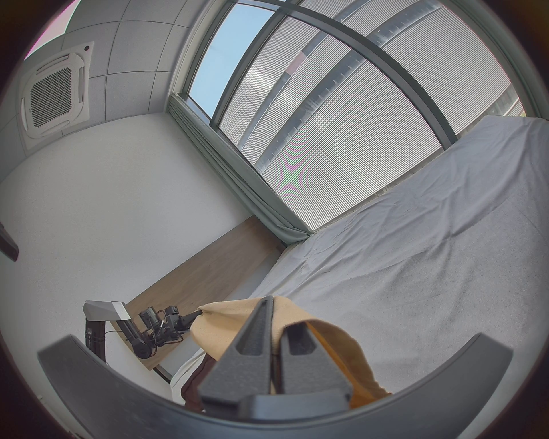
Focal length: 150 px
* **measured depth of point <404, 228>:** 42.5 cm
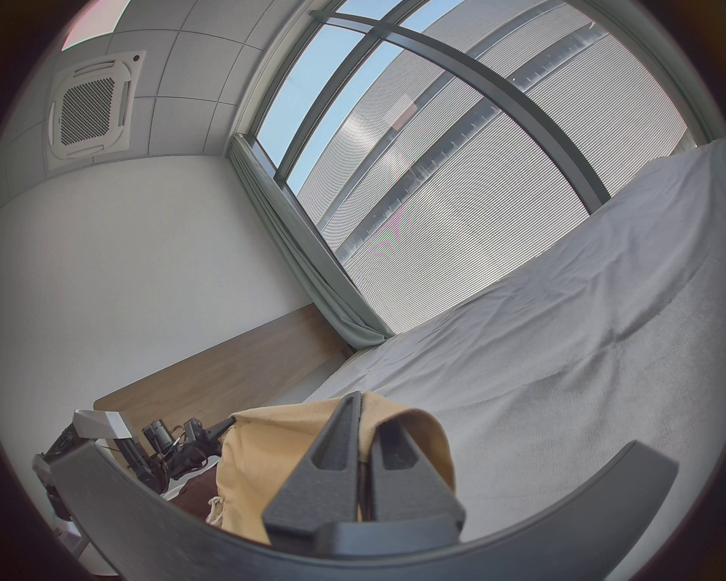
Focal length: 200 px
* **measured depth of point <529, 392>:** 18.0 cm
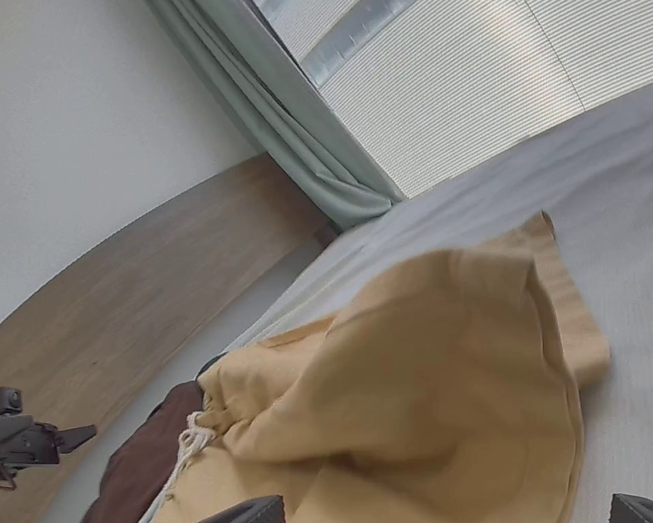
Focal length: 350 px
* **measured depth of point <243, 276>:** 123.7 cm
